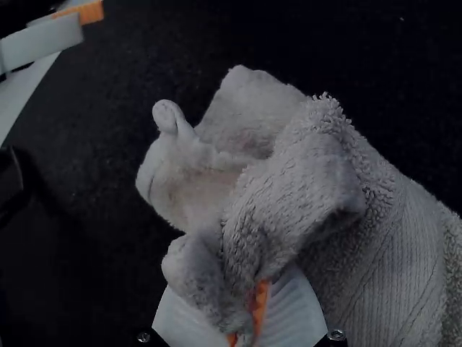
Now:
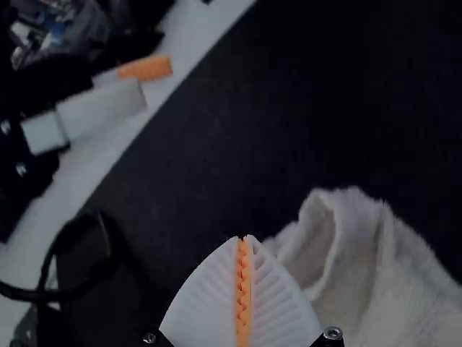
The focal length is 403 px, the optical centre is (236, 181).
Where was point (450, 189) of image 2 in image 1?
[383, 71]
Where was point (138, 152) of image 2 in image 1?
[49, 79]
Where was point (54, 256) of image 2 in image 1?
out of view
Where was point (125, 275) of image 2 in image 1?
[37, 208]
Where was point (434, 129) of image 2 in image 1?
[359, 9]
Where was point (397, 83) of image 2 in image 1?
out of view
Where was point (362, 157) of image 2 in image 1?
[273, 44]
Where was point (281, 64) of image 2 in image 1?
out of view
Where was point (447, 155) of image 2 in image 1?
[377, 35]
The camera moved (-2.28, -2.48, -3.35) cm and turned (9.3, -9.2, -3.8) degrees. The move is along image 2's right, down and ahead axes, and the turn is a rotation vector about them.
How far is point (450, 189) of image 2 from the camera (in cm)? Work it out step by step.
Same point in image 1: (383, 71)
Lens distortion: too large to triangulate
Estimated depth ≈ 20.3 cm
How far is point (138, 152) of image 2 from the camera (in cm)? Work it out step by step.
Same point in image 1: (49, 79)
Lens distortion: too large to triangulate
Estimated depth ≈ 47.7 cm
